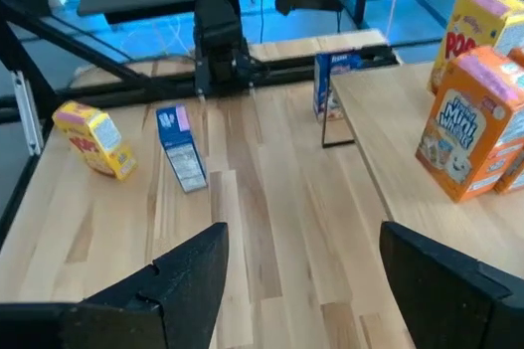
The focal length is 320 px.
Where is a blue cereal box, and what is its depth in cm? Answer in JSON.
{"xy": [173, 123], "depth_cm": 45.3}
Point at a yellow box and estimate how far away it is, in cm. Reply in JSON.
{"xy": [495, 23], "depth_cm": 31.0}
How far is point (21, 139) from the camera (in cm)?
63.1
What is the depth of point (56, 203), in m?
0.53
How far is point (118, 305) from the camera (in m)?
0.06
